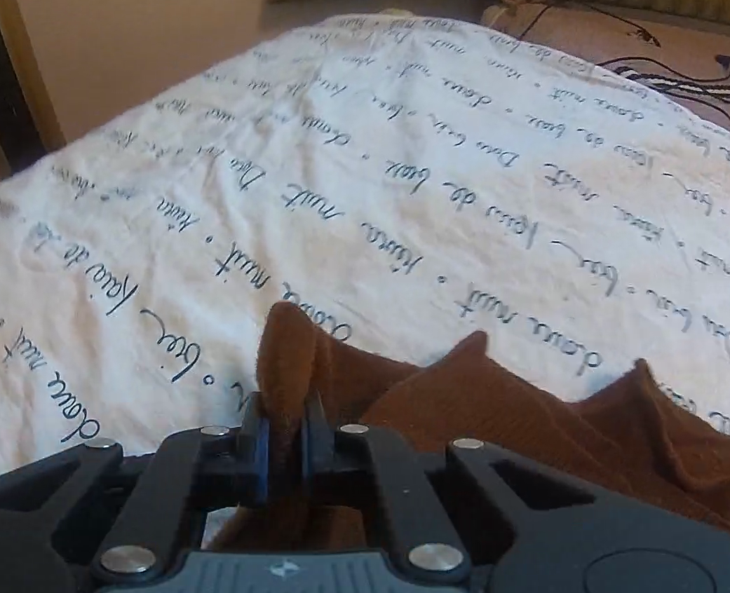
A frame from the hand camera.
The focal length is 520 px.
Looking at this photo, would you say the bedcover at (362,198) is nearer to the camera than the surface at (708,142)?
Yep
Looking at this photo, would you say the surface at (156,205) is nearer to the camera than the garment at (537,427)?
Nope
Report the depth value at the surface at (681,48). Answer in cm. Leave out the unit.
79.7
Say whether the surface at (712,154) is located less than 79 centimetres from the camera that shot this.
Yep
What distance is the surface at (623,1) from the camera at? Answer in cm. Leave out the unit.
85.7
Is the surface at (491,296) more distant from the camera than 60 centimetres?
Nope
